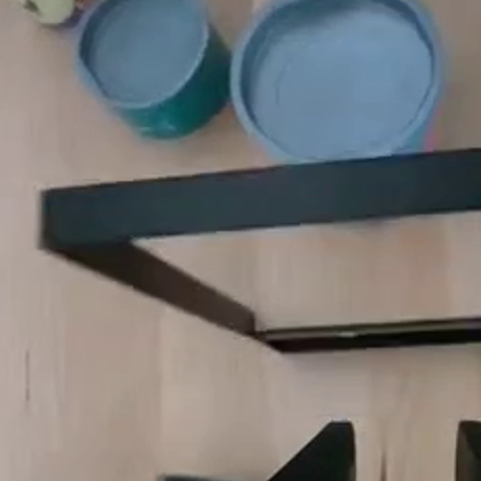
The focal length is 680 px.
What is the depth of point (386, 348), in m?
0.29
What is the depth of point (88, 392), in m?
0.31
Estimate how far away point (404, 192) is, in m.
0.11
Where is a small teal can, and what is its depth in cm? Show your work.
Location: (155, 59)
Endpoints: (102, 0), (215, 113)
Apparent span = sqrt((215 - 102)**2 + (113 - 0)**2) = 160 px
Physical span ~ 7.1 cm
Distance = focal length * physical span / apparent span = 680 * 7.1 / 160 = 30.2 cm
